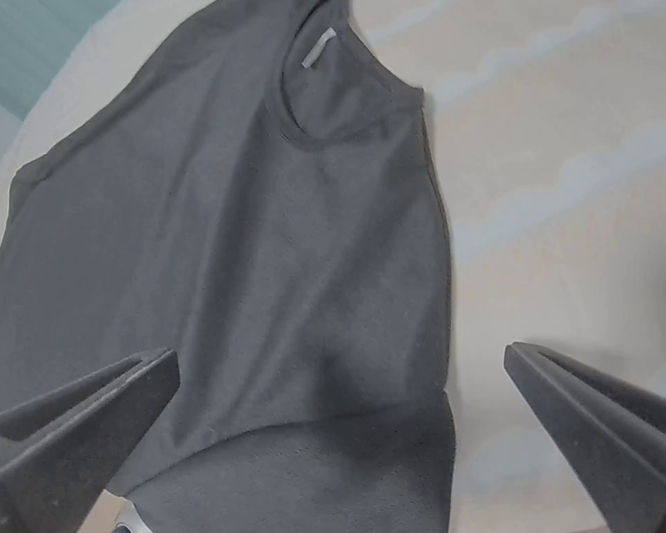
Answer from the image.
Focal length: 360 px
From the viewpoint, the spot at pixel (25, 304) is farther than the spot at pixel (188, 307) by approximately 0.133 m.
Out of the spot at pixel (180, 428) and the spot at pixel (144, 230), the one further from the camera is the spot at pixel (144, 230).
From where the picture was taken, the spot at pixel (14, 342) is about 0.315 m away.
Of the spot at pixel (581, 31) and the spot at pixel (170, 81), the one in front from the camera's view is the spot at pixel (581, 31).
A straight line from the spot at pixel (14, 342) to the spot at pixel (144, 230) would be 0.245 m long.
